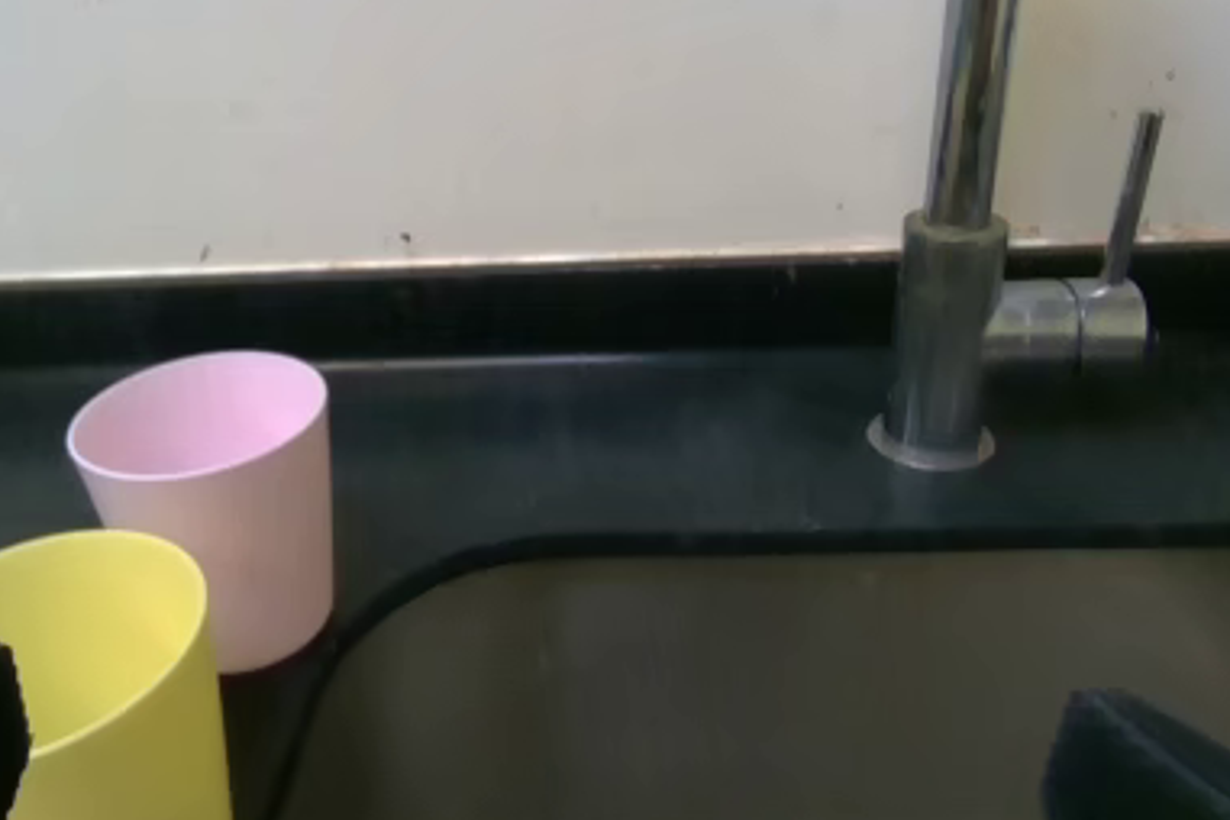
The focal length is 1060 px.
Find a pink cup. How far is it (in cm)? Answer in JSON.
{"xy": [198, 440], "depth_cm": 33.8}
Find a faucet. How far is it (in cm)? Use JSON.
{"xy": [979, 321], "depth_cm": 39.1}
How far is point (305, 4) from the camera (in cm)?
45.5
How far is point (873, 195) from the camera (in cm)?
48.0
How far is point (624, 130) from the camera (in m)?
0.47
